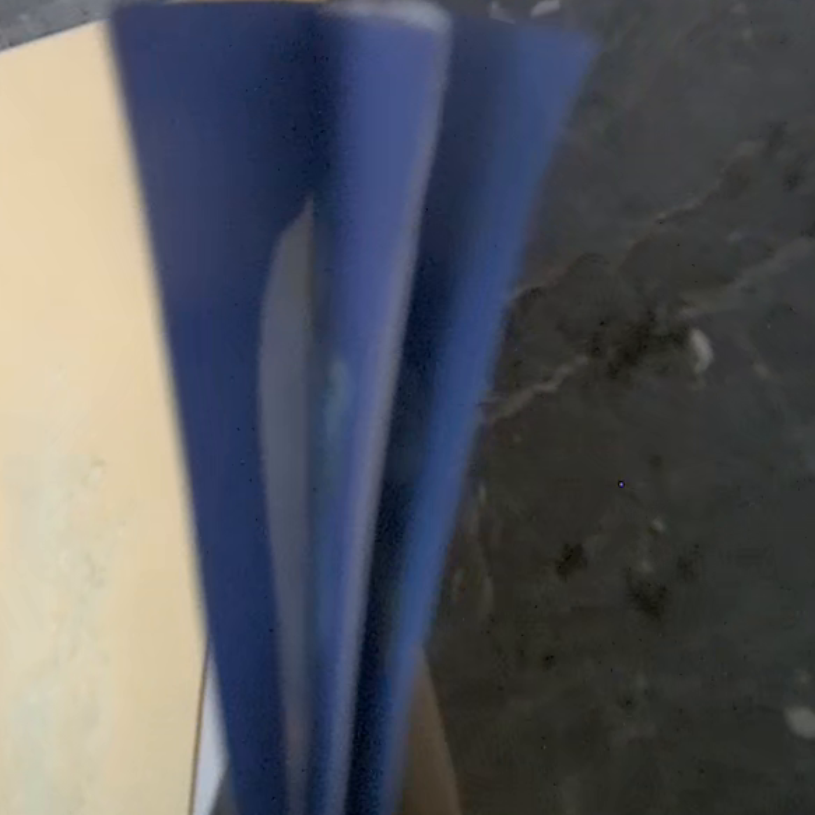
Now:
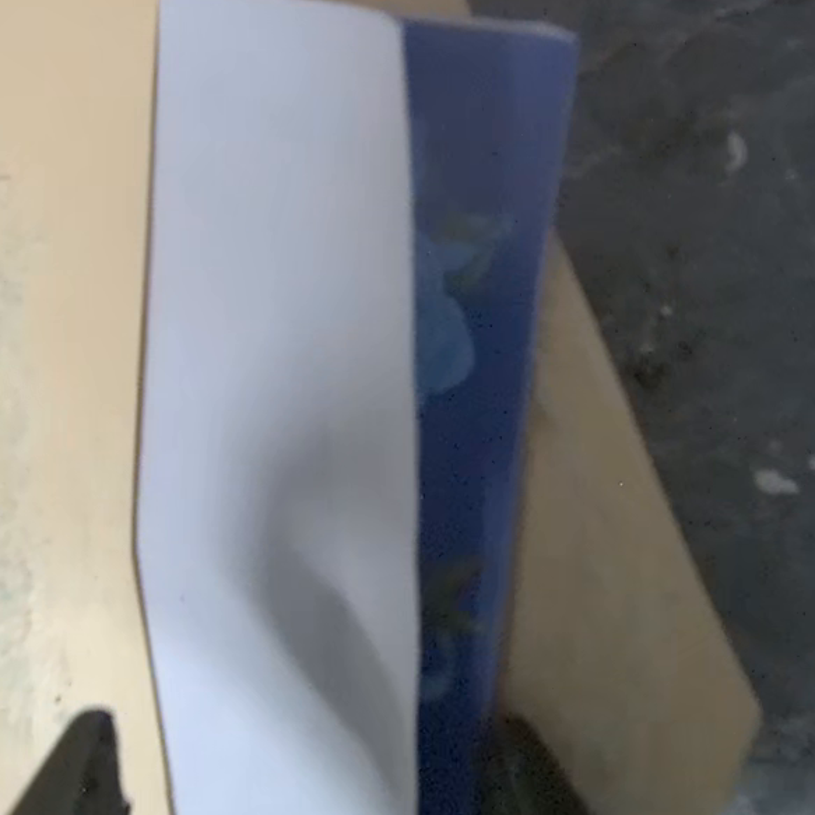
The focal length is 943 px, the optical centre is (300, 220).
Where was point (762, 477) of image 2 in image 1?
[795, 717]
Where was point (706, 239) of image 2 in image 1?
[688, 443]
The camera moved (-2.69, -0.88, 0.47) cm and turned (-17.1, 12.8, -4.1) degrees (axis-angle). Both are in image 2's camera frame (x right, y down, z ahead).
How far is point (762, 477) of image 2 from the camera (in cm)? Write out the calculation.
Same point in image 1: (795, 717)
Lens distortion: small, but non-square pixels can throw off triangulation
Estimated depth ≈ 10.0 cm
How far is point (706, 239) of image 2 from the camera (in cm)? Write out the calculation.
Same point in image 1: (688, 443)
Lens distortion: small, but non-square pixels can throw off triangulation
Estimated depth ≈ 10.0 cm
